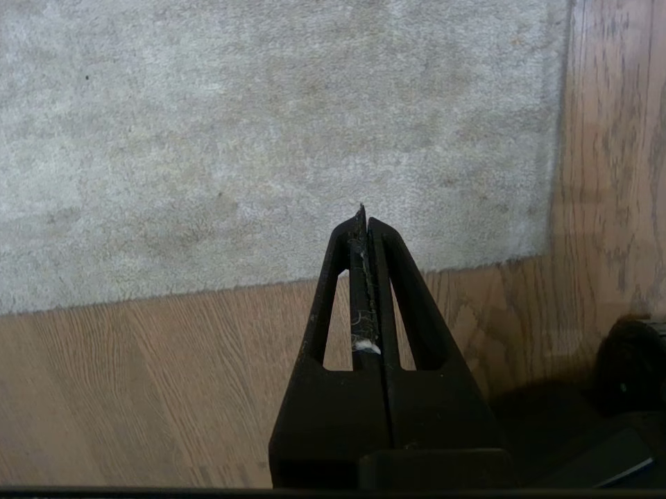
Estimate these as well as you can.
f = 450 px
**Question:** how far away is point (x=69, y=440) from the camera in this shot
Give it in centimetres. Round it.
**Answer:** 64

**Question:** Which sits further from the lens, point (x=511, y=269) or point (x=165, y=66)?
**Answer:** point (x=511, y=269)

**Question:** From this vantage point, how far off is point (x=631, y=477) (centimetres)? Round it.
**Answer:** 32

**Question:** Hey, which is nearer the camera, point (x=456, y=84) or point (x=180, y=294)?
**Answer:** point (x=456, y=84)

**Question:** Estimate how far from the lens point (x=456, y=62) is. Give it in centimetres. Round it.
**Answer:** 41

**Question:** Work out how far point (x=631, y=477) is from point (x=511, y=269). Give it in centimetres. Round it.
**Answer:** 23

